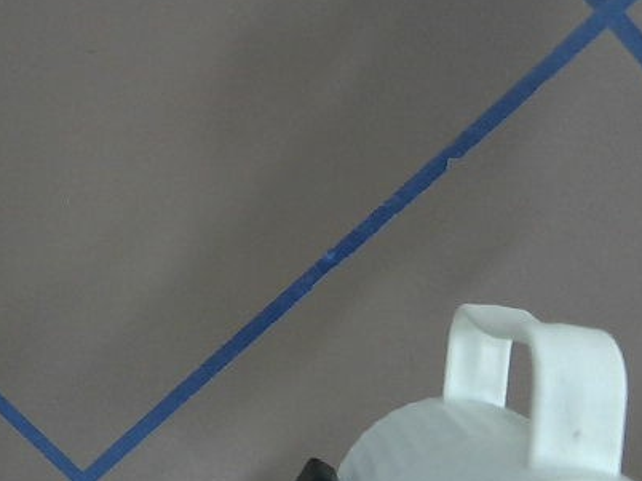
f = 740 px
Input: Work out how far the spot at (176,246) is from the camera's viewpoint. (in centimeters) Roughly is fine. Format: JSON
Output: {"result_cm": 41}
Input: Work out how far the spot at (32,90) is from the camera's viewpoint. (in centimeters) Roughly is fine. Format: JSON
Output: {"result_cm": 40}
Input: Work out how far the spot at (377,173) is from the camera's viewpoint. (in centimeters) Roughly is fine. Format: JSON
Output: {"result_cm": 39}
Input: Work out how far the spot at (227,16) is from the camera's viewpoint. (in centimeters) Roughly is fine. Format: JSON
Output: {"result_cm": 38}
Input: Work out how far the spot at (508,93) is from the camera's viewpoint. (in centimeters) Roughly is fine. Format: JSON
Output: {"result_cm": 38}
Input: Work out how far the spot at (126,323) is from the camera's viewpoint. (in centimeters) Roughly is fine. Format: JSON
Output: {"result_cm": 42}
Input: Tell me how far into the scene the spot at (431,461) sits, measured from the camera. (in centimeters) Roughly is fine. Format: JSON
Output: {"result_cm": 19}
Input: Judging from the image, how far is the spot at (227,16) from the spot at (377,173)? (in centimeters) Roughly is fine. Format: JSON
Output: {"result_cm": 11}
